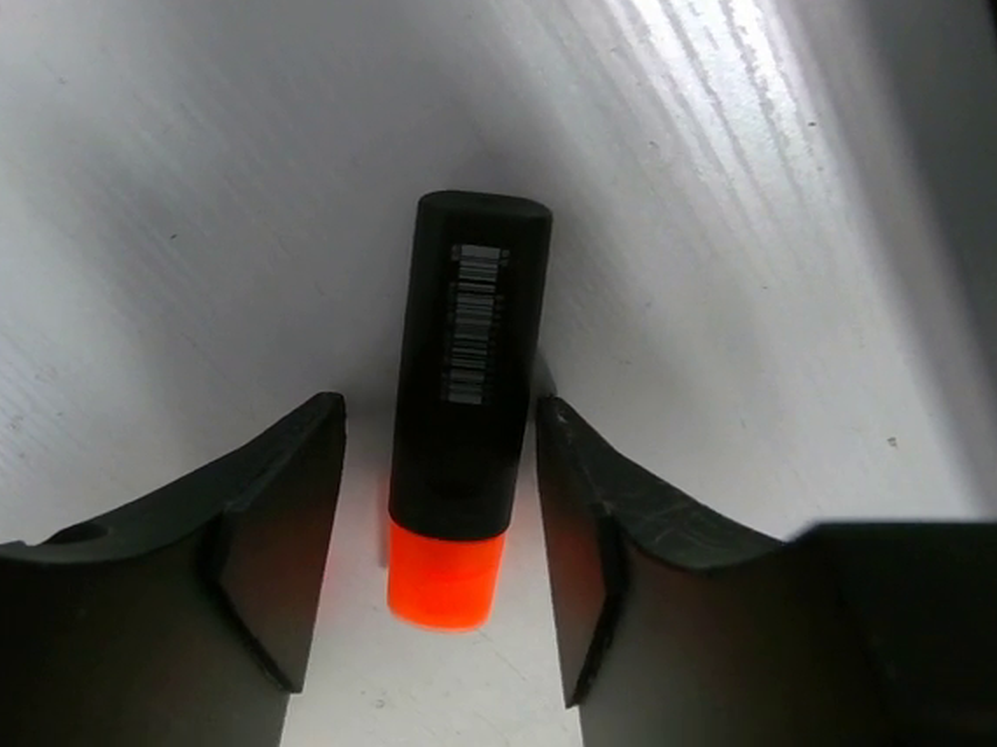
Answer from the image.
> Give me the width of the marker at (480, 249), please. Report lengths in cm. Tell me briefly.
My estimate is 2.6 cm.
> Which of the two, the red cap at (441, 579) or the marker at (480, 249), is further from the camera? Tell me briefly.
The more distant is the red cap.
